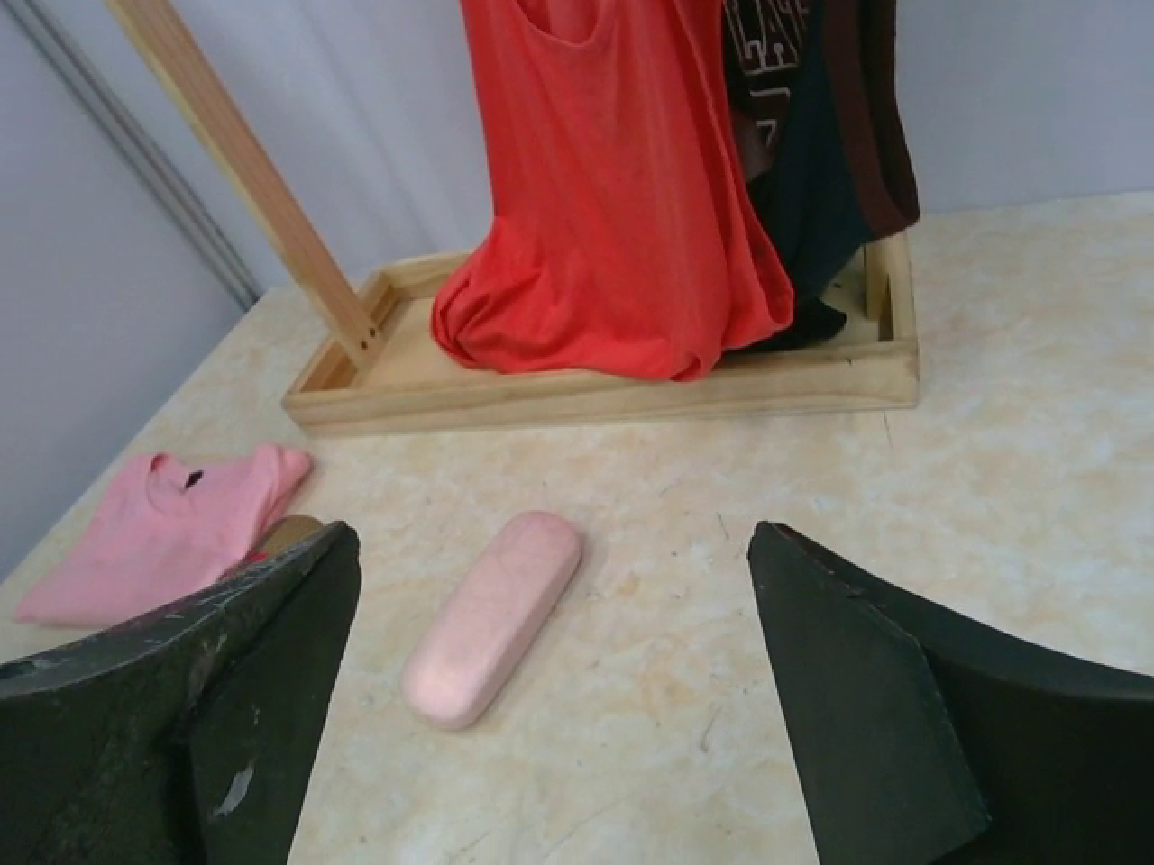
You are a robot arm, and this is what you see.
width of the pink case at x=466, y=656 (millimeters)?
I'd estimate 60 millimeters.
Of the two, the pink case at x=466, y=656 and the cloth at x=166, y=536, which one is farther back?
I think the cloth.
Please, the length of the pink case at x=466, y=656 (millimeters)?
I make the pink case at x=466, y=656 about 154 millimeters.
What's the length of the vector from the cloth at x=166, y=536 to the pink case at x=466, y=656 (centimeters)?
Estimated: 38.1 centimeters.
